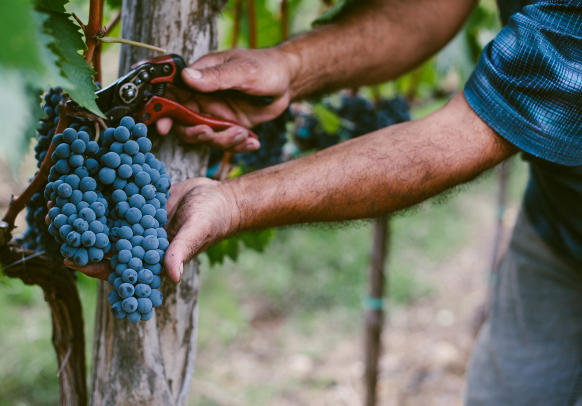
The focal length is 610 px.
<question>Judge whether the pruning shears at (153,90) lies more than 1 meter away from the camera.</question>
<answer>No</answer>
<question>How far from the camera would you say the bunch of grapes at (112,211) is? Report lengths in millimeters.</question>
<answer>548</answer>
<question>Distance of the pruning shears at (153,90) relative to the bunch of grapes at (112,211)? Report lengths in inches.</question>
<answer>6.2</answer>
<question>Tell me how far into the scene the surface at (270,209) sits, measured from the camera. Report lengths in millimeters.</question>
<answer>646</answer>
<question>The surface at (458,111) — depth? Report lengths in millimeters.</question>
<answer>679</answer>
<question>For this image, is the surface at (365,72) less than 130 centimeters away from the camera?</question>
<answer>Yes</answer>
